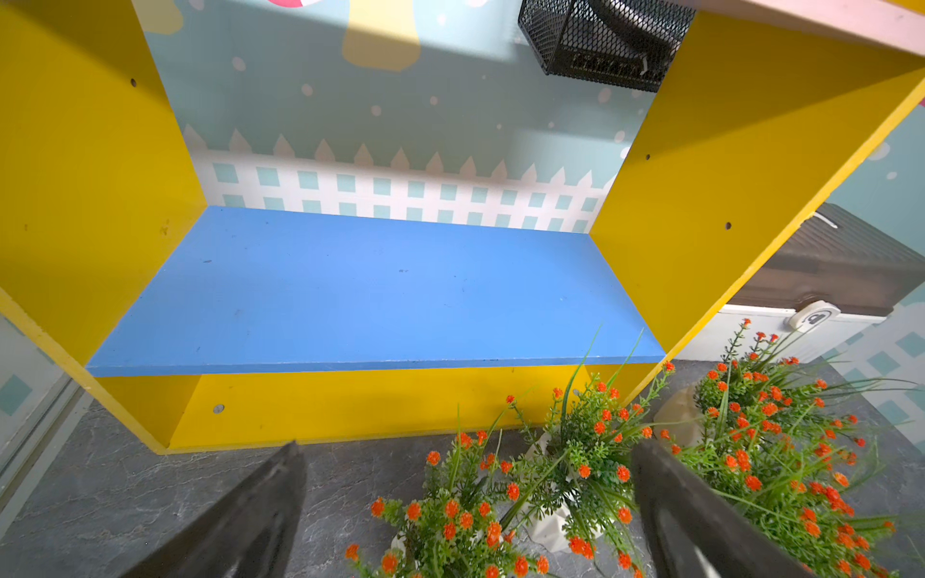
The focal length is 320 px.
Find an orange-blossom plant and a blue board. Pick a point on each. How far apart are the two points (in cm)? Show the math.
Orange-blossom plant: pixel (605, 426), depth ≈ 25.0 cm
Blue board: pixel (281, 292), depth ≈ 30.1 cm
Difference in the image plane ≈ 29.6 cm
Depth difference = 30.1 - 25.0 = 5.1 cm
Straight-line distance = √(difference in the image plane² + depth difference²) = √(29.6² + 5.1²) = 30.0 cm
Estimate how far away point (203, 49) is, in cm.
41.6
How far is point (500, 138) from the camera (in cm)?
55.7
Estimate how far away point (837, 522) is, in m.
0.219
